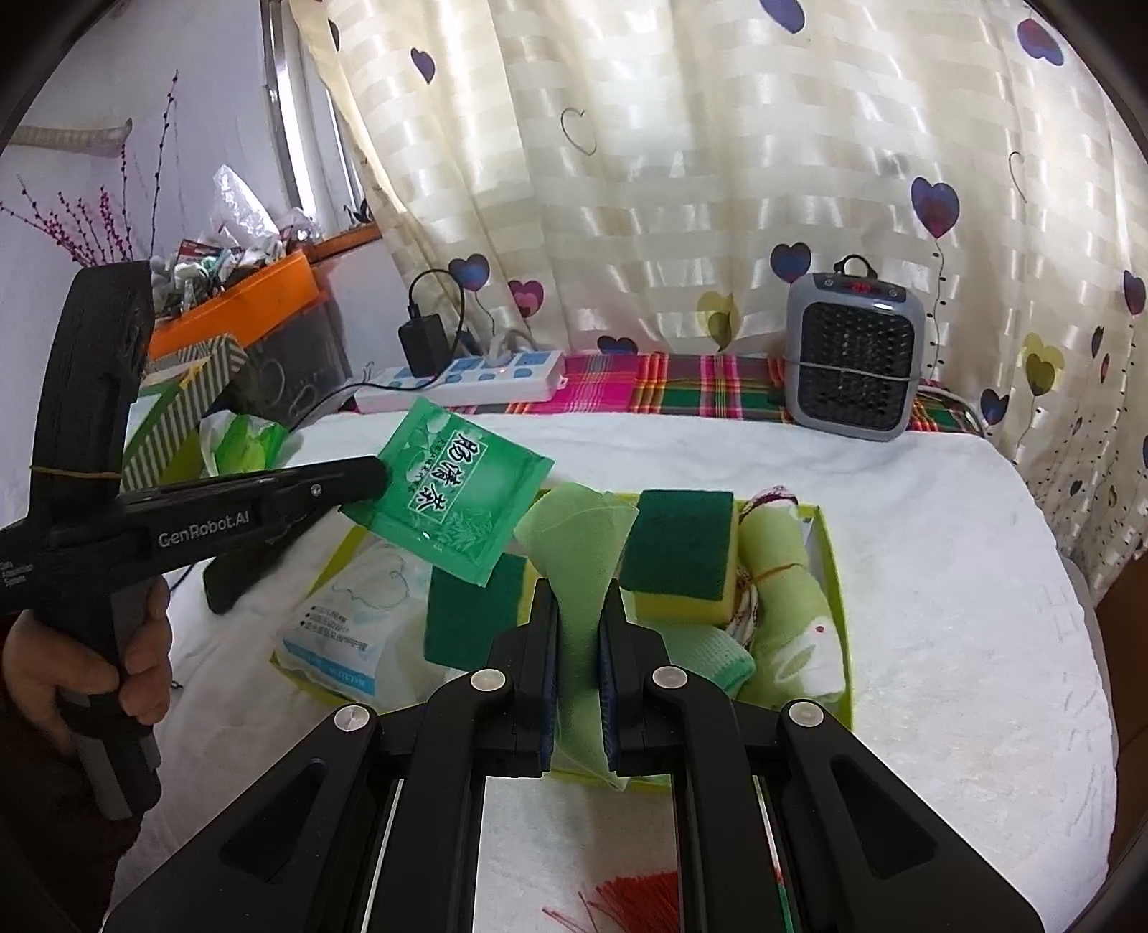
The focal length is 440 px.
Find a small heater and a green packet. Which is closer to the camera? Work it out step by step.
Small heater: pixel (854, 335), depth: about 27.2 cm
Green packet: pixel (460, 490), depth: about 19.5 cm
Compare the depths: 19.5 < 27.2
Closer to the camera: green packet
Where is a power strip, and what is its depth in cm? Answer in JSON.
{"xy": [536, 374], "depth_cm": 44.2}
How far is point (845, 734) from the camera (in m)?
0.053
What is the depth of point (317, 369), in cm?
56.5
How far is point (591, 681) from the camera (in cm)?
9.4
